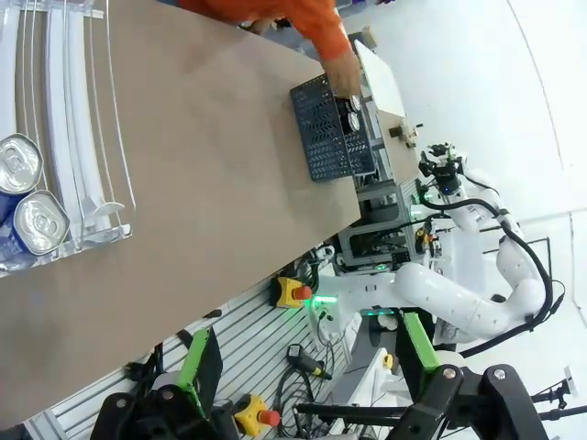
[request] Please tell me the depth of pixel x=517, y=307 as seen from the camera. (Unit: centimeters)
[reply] That's 75 centimeters.
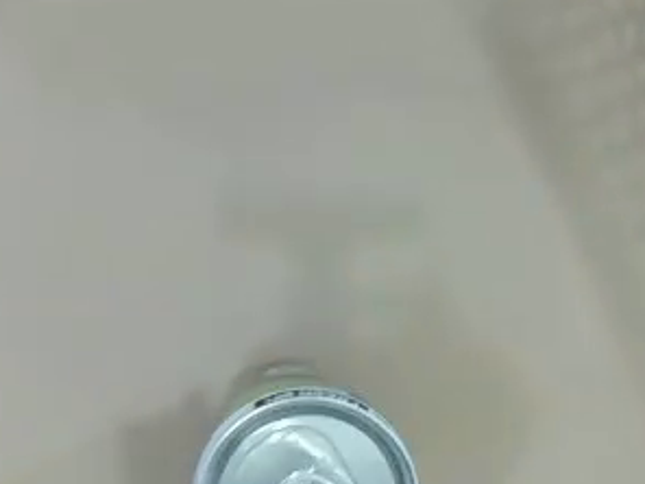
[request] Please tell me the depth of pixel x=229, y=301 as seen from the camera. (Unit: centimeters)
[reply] That's 32 centimeters.
